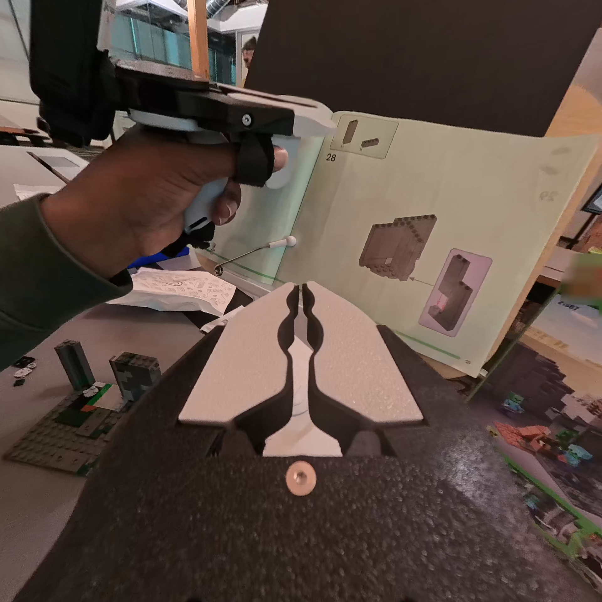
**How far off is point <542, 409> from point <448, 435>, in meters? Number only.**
0.272

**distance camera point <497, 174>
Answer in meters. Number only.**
0.187

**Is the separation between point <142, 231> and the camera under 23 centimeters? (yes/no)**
yes

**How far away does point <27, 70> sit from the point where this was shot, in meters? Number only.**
4.530

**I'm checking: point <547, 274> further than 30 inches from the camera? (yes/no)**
yes

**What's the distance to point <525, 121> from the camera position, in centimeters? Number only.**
18.2

